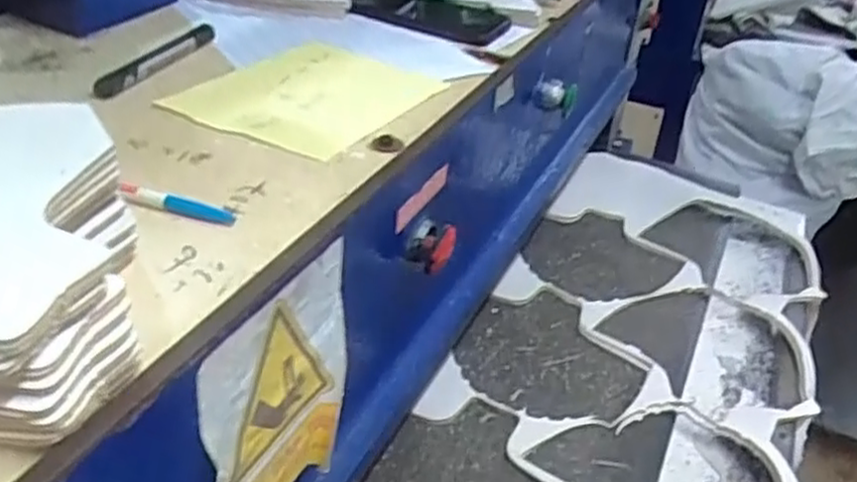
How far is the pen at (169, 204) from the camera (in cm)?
43.9
